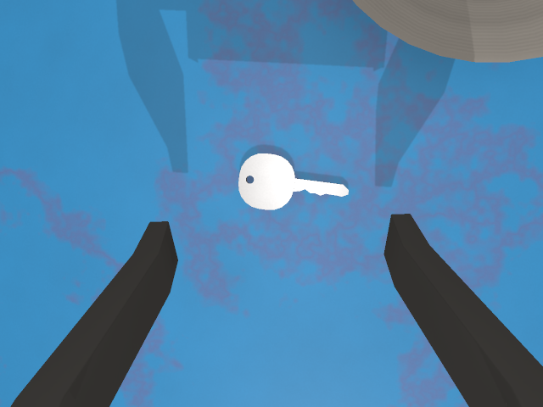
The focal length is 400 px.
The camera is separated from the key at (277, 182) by 19.9 cm.
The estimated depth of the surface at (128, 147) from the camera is 20.7 cm.
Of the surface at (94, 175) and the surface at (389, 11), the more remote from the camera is the surface at (94, 175).
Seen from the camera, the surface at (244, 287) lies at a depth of 20.8 cm.
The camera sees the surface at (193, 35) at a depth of 19.9 cm.
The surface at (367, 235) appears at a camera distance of 20.0 cm.
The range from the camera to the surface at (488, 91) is 19.0 cm.
